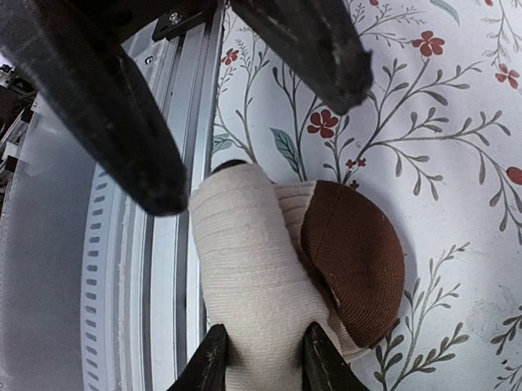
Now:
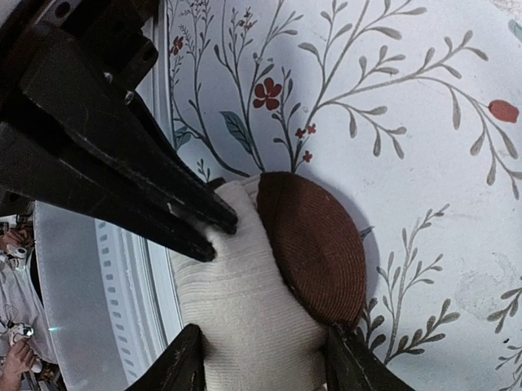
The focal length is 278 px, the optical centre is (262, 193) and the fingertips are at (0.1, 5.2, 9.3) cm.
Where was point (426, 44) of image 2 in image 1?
[466, 114]
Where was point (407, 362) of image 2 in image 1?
[418, 380]
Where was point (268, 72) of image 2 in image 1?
[327, 104]
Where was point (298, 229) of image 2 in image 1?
[349, 239]
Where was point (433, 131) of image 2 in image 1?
[463, 182]
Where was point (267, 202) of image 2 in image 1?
[321, 208]
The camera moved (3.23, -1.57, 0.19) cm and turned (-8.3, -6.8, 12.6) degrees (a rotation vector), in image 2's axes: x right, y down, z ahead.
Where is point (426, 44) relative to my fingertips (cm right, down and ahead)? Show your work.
In image 1: (466, 114)
Lens distortion: too large to triangulate
Depth by eye ≈ 8.0 cm
Right of the camera ≈ 6.0 cm
Down from the camera ≈ -5.5 cm
Offset = (right, down, depth) - fingertips = (6.0, -5.5, 8.0) - (0.1, 5.2, 9.3) = (5.9, -10.7, -1.3) cm
Would the fingertips close on that exact spot? no
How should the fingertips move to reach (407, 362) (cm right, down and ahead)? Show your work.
In image 1: (418, 380)
Lens distortion: too large to triangulate
Depth by eye ≈ 8.0 cm
Right of the camera ≈ 5.3 cm
Down from the camera ≈ 6.2 cm
Offset = (right, down, depth) - fingertips = (5.3, 6.2, 8.0) - (0.1, 5.2, 9.3) = (5.2, 1.0, -1.3) cm
Would the fingertips close on that exact spot? no
